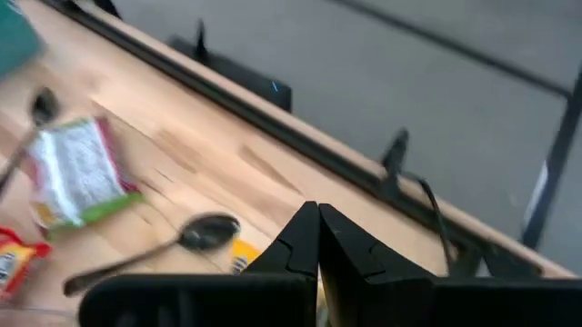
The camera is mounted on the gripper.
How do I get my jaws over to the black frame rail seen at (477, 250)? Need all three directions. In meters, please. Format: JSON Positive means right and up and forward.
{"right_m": 0.202, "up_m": -0.153, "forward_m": 0.183}
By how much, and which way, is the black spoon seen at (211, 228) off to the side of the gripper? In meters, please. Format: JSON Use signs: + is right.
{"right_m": -0.105}
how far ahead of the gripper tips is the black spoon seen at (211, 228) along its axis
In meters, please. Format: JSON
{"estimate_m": 0.204}
